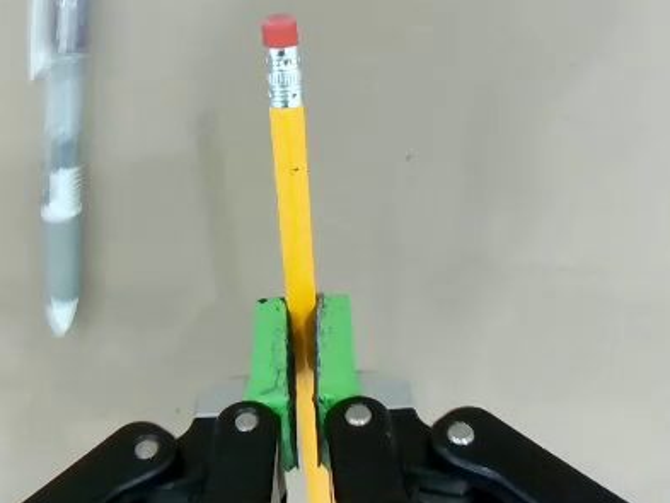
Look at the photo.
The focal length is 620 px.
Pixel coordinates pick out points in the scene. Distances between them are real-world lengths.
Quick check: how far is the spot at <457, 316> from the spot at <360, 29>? 11.2 cm.
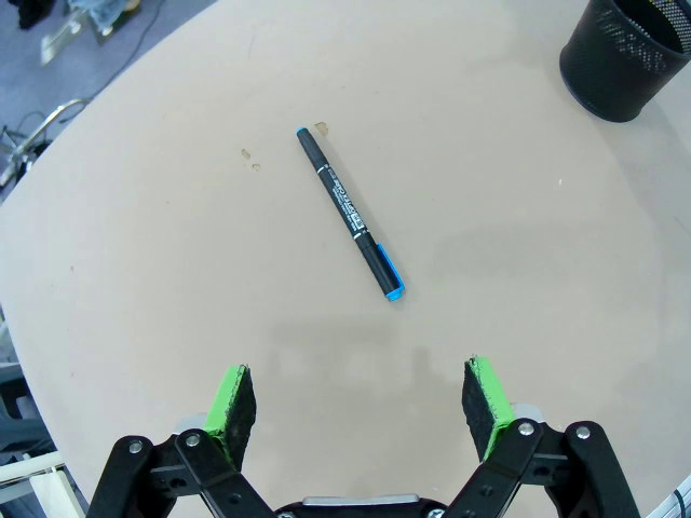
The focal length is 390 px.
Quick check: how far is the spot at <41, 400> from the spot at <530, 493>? 42.6 cm.
